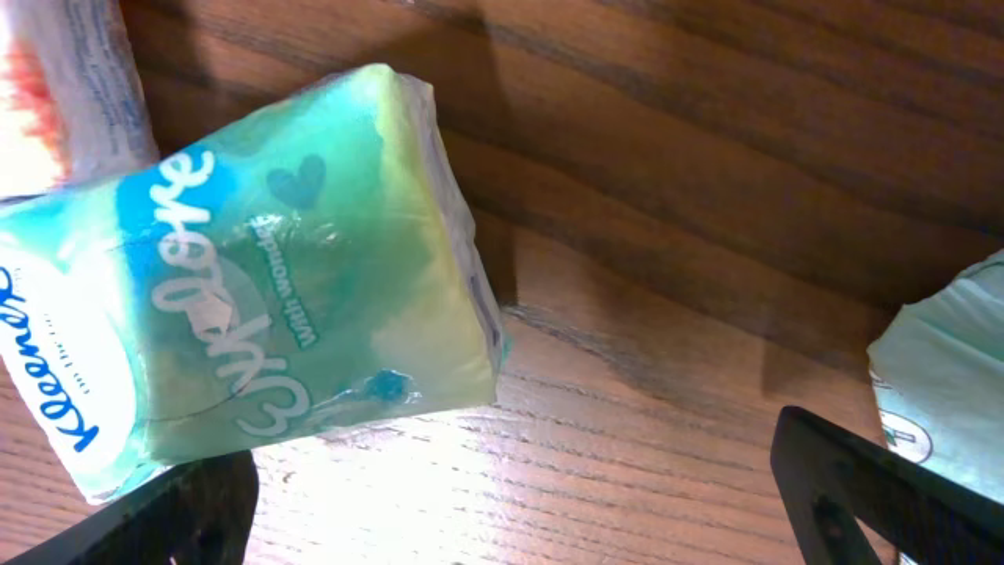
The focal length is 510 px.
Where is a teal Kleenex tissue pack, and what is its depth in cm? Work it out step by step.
Position in the image: (248, 306)
Edges: (196, 145), (280, 439)
Size in the image = sqrt((280 - 196)^2 + (439 - 145)^2) = 306 px
Real size: about 4.3 cm
Distance = focal length * real size / size in the image = 510 * 4.3 / 306 = 7.2 cm
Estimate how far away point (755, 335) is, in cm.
10.2
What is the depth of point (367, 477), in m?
0.112
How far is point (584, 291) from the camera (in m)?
0.100
